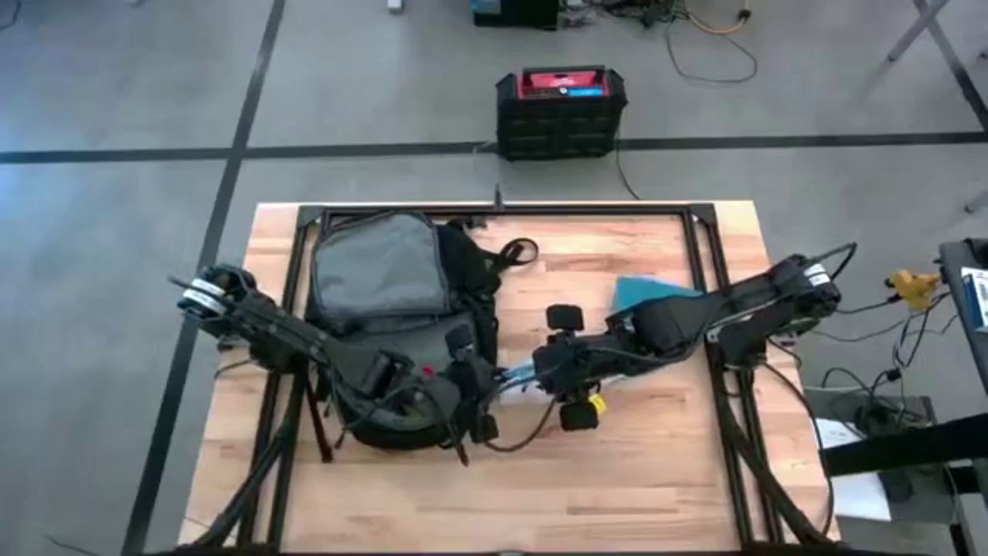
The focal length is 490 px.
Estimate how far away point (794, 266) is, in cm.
62.3
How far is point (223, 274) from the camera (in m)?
0.687
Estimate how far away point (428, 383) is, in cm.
66.4
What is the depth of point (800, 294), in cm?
61.0
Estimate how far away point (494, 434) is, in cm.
74.6
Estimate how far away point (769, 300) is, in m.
0.608
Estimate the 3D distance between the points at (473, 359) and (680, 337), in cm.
29.3
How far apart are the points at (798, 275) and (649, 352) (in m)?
0.215
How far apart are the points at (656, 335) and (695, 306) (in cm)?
6.5
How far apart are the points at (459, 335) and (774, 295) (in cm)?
44.9
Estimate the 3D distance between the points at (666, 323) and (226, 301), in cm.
59.4
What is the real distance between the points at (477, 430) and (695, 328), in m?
0.358
